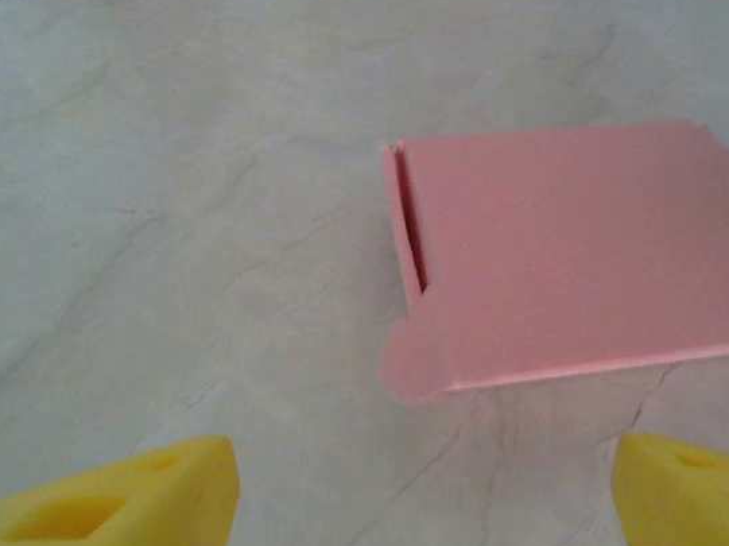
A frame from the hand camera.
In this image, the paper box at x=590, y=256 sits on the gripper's right.
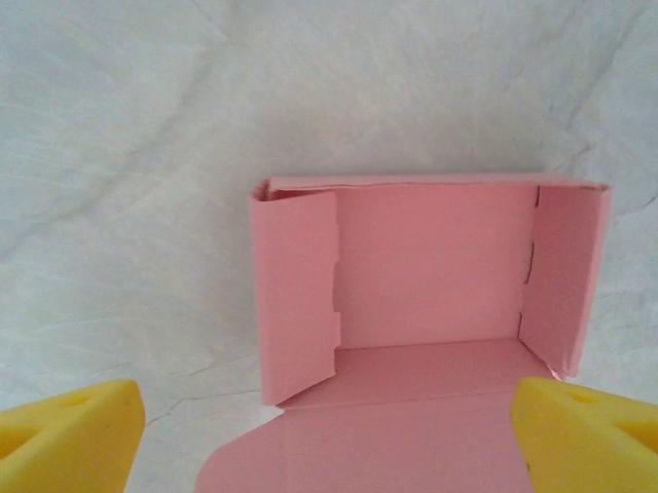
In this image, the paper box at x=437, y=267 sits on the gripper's right.
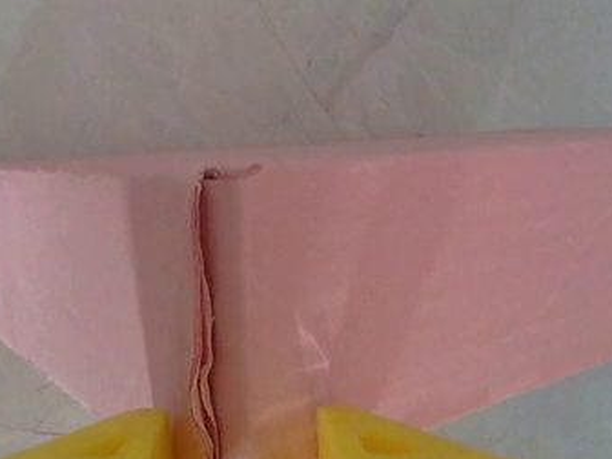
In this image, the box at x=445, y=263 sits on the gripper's right.
